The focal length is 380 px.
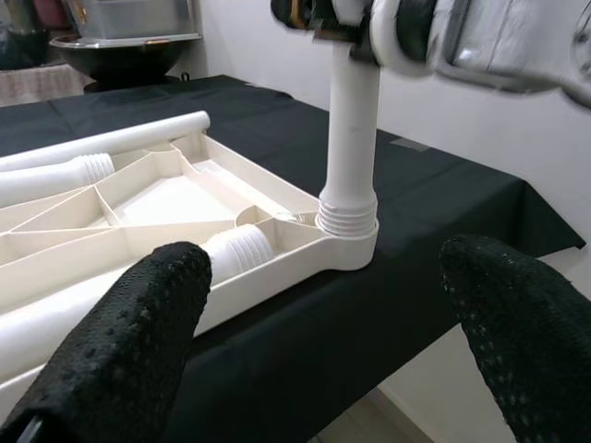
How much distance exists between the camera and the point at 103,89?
100.3cm

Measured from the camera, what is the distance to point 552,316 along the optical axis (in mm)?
64

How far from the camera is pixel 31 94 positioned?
111.8 cm

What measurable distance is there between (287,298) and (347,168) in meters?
0.106

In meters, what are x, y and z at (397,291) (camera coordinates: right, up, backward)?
(0.086, -0.060, -0.336)

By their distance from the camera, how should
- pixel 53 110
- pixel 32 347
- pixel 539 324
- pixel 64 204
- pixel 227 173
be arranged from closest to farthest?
pixel 539 324 → pixel 32 347 → pixel 64 204 → pixel 227 173 → pixel 53 110

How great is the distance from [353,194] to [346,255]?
4.9cm

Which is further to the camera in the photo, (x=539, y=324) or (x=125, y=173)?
(x=125, y=173)

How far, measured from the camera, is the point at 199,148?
0.499m

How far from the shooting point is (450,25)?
0.170m

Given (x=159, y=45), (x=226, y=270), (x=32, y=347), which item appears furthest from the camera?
(x=159, y=45)

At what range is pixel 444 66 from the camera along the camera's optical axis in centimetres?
17.9

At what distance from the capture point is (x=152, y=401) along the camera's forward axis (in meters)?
0.068

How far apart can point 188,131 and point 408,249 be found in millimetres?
317

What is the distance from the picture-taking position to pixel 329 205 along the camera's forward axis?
29.6 centimetres

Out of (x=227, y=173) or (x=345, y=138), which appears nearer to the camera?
(x=345, y=138)

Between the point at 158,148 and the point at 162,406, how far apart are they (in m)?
0.448

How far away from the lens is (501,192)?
0.453 m

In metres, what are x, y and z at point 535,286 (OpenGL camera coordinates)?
(0.043, -0.012, -0.070)

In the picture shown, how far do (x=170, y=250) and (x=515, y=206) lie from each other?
1.598 ft

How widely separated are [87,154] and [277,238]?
0.265 metres

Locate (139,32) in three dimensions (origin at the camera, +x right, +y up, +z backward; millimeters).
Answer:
(-404, 479, -953)

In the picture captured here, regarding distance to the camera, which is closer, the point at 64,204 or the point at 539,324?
the point at 539,324
